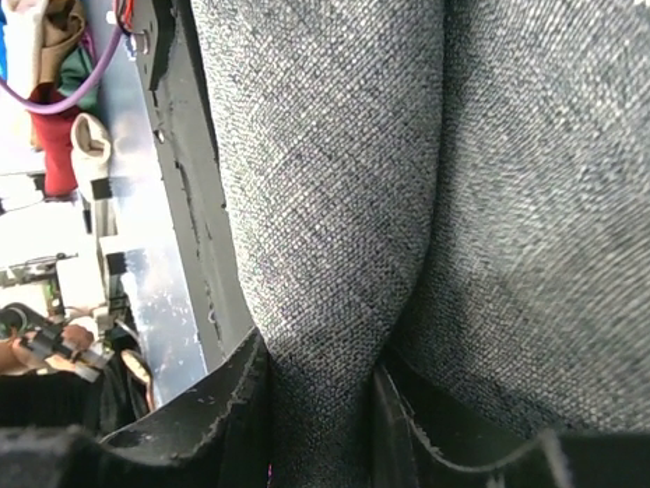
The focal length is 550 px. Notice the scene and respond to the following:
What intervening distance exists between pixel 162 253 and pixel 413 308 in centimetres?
34.8

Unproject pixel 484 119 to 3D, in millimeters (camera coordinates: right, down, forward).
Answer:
(29, -23, 102)

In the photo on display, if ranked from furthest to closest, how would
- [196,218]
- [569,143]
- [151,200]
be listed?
1. [151,200]
2. [196,218]
3. [569,143]

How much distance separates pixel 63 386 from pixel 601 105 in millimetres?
1001

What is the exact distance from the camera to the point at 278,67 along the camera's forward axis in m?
0.104

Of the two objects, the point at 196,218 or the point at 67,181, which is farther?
the point at 67,181

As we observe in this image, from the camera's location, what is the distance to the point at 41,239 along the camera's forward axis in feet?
9.666

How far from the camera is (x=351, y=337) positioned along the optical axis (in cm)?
11.0

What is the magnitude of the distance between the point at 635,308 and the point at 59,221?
3240 mm

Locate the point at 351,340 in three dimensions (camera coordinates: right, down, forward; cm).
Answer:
(0.5, 2.0, 11.0)

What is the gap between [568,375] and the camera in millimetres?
92

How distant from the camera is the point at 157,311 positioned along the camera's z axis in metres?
0.536

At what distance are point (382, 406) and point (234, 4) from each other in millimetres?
82

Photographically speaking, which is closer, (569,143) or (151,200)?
(569,143)

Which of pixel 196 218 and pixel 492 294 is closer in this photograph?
pixel 492 294

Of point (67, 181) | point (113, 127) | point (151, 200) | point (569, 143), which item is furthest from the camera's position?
point (67, 181)

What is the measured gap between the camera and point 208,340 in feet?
1.073

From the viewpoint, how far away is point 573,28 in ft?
0.270

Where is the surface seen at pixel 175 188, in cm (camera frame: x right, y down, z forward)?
(-9.2, -3.4, 33.8)

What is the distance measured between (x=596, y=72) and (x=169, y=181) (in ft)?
0.991

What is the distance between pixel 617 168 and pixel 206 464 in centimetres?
6.9

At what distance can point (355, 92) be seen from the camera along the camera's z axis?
0.099 meters

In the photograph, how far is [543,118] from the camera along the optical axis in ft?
0.295
